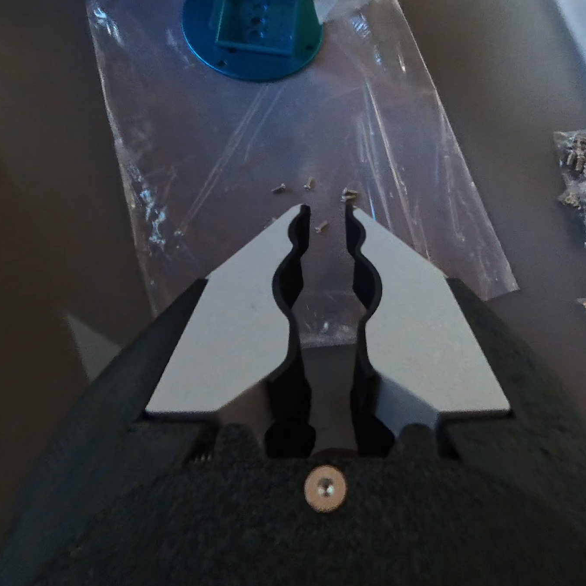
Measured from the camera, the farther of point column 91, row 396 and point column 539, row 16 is point column 539, row 16.
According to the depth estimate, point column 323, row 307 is 17 cm from the camera.
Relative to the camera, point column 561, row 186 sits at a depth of 18 cm.
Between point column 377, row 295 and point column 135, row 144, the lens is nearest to point column 377, row 295.
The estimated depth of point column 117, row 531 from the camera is 5 cm.
